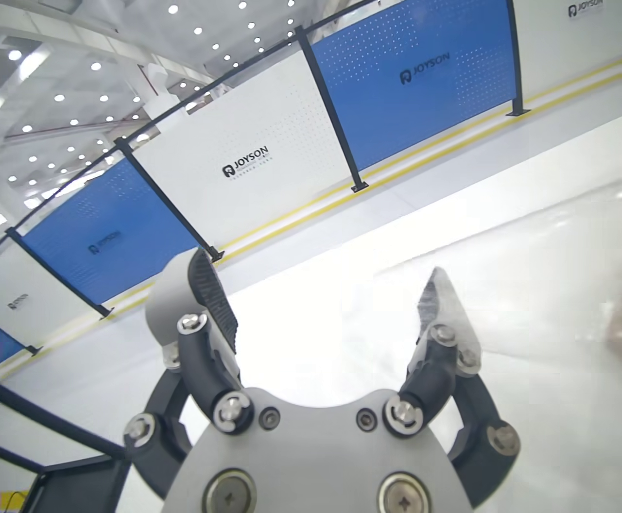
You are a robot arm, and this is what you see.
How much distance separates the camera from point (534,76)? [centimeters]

169.1

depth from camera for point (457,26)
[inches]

58.0

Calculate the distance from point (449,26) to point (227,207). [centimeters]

212.5

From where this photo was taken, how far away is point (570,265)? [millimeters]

163

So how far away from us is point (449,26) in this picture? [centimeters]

147.3

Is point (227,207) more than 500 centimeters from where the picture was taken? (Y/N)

N

